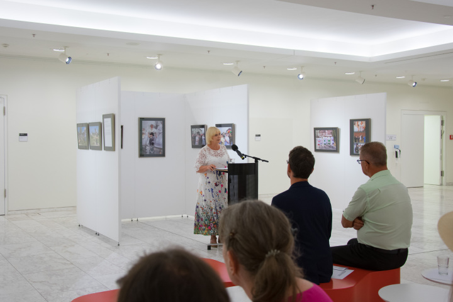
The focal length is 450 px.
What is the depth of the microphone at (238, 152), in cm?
661.3
